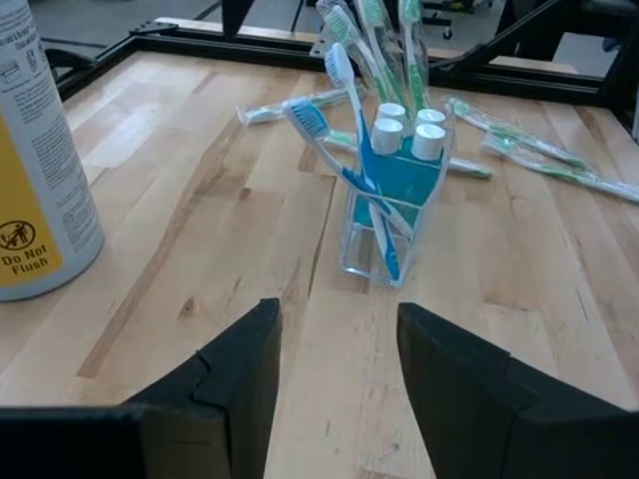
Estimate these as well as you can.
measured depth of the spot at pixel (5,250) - 10.6 inches
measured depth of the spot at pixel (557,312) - 13.2 inches
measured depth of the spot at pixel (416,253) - 14.6 inches
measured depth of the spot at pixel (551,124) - 22.9 inches
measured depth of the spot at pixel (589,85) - 25.9 inches
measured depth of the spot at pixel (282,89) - 23.8 inches
